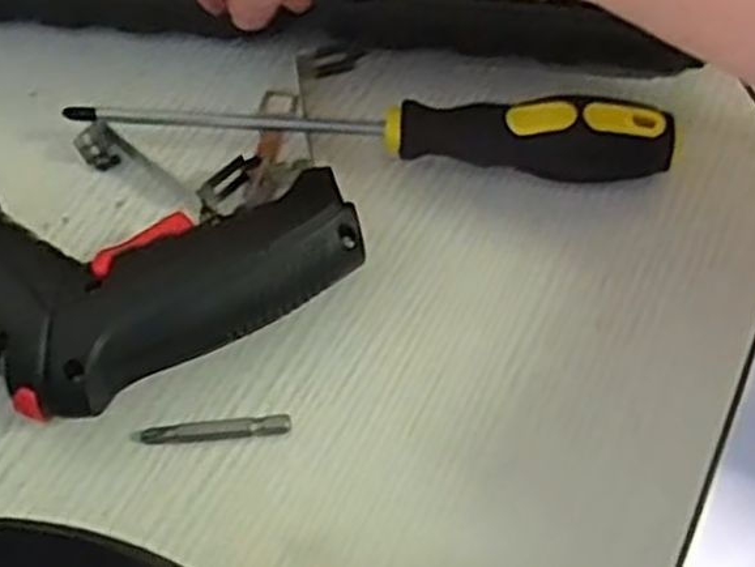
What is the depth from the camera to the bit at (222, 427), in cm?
32.0
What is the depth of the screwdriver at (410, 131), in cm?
36.1
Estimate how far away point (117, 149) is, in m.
0.359
